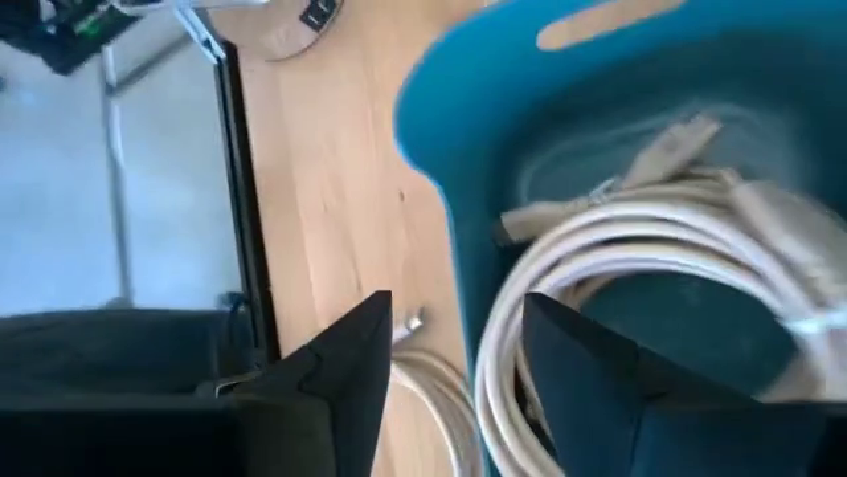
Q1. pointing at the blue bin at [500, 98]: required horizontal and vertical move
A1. Right 2.7cm and up 4.6cm.

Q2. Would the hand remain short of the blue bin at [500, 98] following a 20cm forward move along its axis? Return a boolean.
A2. False

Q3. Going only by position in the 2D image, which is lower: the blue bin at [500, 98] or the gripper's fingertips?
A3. The gripper's fingertips.

